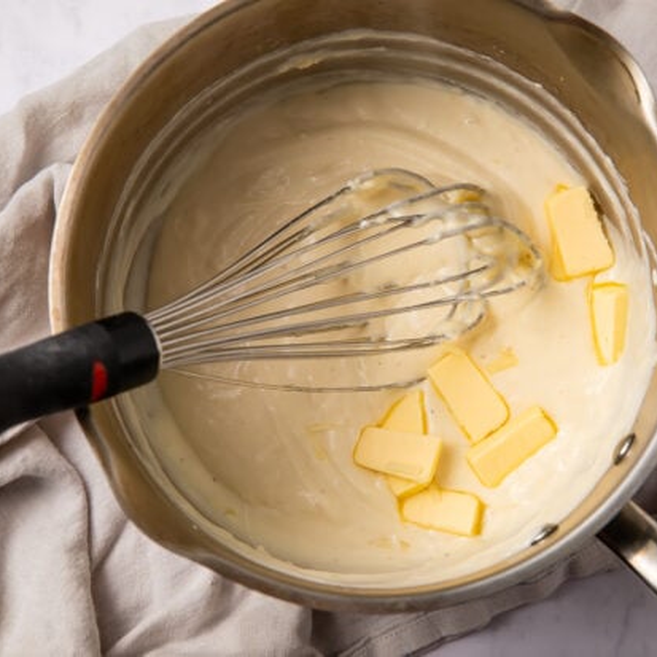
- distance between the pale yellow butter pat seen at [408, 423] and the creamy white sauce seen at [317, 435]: 2.8 centimetres
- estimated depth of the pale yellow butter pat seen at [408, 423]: 46.4 centimetres
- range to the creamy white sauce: 46.5 centimetres
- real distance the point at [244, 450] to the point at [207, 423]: 1.4 centimetres
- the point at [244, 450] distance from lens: 46.5 centimetres
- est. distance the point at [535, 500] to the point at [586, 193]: 9.5 centimetres
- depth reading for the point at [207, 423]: 46.5 centimetres
